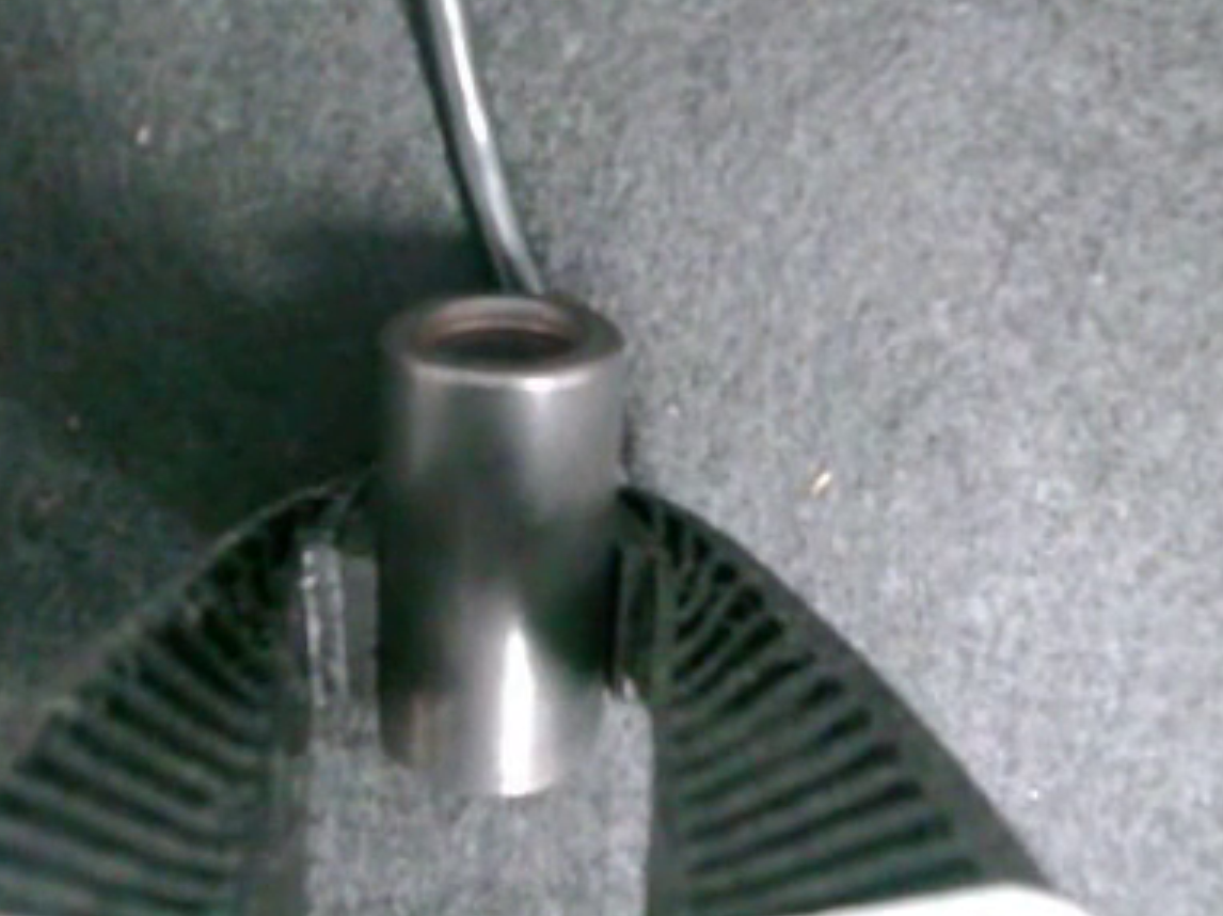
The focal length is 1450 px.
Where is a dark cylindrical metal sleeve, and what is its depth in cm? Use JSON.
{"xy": [501, 382], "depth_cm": 10.3}
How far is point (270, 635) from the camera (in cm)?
10.3
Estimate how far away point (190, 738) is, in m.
0.093
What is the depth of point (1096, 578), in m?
0.132
